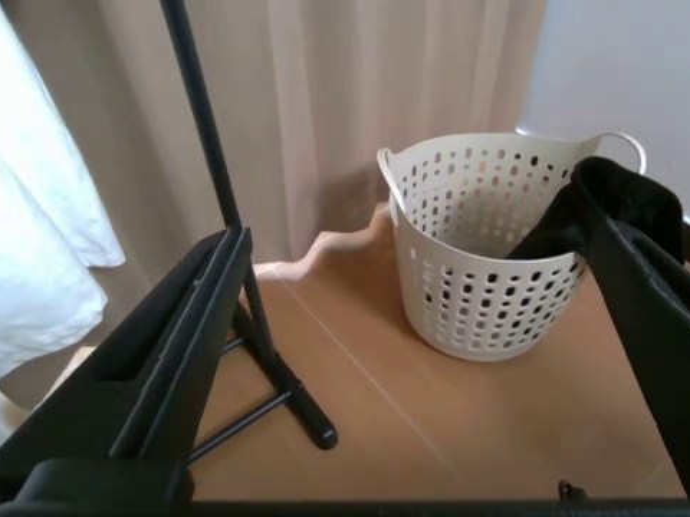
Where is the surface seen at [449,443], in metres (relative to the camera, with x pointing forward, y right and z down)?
(0.832, 0.187, 0.331)

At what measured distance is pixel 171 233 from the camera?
2.935 feet

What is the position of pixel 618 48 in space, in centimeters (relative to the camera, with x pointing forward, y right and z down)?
(104.5, 63.7, -49.1)

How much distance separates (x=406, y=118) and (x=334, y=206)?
10.52 inches

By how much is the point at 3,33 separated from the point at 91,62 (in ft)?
0.419

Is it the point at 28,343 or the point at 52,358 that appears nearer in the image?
the point at 28,343

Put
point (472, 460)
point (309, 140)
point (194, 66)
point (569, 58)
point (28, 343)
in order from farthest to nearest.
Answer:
point (569, 58) → point (309, 140) → point (472, 460) → point (28, 343) → point (194, 66)

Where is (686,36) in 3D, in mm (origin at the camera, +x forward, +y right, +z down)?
(924, 712, -465)

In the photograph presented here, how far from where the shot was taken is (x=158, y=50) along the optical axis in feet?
2.303

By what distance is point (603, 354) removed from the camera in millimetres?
939

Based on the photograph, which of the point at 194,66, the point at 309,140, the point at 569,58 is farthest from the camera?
the point at 569,58

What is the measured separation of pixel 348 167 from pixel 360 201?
116mm

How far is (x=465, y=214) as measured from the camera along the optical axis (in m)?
1.078

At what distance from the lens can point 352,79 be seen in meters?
0.923

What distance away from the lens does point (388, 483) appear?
79.2cm

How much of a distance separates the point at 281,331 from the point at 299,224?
242mm

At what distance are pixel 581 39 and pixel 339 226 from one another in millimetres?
752

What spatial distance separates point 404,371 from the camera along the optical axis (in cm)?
94.1

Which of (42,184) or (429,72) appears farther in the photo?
(429,72)

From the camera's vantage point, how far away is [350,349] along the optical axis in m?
0.987

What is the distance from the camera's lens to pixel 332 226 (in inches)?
46.73

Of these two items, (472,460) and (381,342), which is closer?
(472,460)

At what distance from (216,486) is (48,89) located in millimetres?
648
